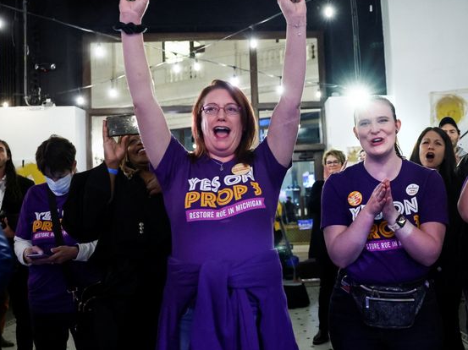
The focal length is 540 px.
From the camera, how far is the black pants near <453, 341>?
About 2.59m
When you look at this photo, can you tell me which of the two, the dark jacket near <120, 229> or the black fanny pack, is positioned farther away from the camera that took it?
The dark jacket
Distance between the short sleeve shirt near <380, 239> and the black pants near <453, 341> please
About 0.98m
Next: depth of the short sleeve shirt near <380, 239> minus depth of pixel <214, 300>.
About 0.27m
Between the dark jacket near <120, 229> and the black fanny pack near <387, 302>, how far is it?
About 1.06m
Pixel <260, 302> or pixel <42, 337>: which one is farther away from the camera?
Pixel <42, 337>
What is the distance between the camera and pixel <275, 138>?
About 1.79m
